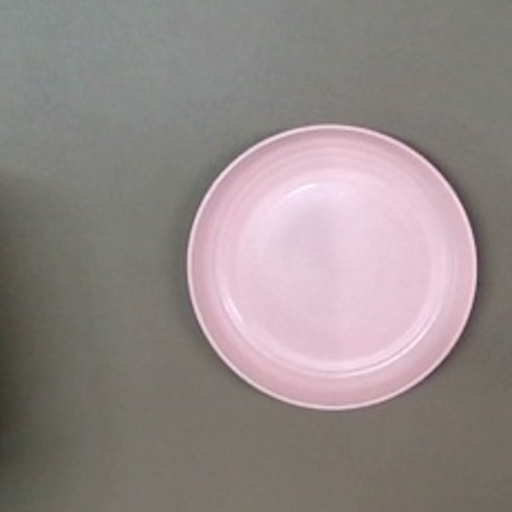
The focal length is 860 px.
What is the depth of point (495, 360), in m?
0.610
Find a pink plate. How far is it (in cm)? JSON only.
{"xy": [329, 265], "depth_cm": 60.4}
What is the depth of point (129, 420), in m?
0.632
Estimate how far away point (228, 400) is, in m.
0.626
